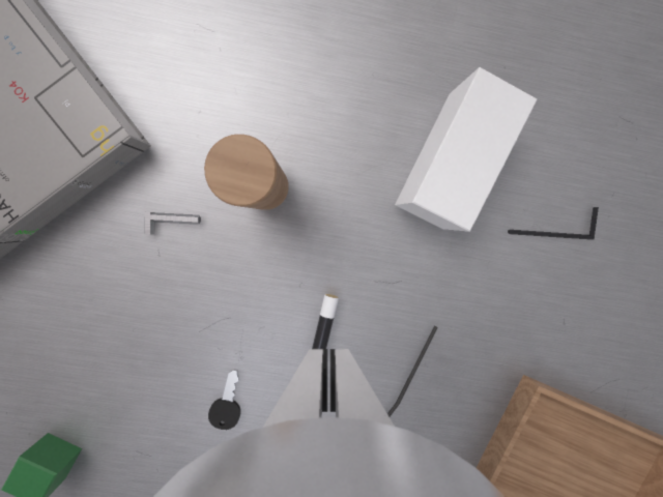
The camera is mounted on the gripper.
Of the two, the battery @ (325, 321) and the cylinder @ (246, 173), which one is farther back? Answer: the battery
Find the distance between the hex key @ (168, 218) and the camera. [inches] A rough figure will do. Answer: 9 in
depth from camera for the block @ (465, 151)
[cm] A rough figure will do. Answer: 20 cm
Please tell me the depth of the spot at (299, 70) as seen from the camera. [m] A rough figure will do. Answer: 0.23 m
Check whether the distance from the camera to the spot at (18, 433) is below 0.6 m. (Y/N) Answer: Y
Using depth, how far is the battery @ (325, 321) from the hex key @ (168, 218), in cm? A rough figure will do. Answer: 13 cm
